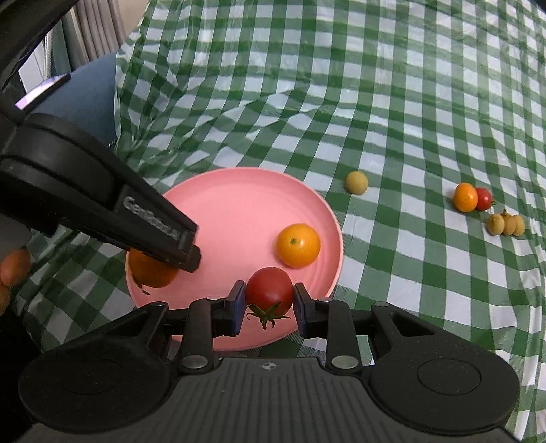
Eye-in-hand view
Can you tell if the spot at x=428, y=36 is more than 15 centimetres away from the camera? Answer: Yep
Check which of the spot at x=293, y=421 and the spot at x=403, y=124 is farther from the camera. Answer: The spot at x=403, y=124
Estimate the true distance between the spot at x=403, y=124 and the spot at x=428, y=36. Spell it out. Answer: Twenty-two centimetres
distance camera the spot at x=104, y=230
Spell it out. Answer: Seven centimetres
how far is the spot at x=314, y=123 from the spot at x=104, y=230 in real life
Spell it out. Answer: Thirty-six centimetres
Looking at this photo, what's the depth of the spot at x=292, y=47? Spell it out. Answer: Forty centimetres
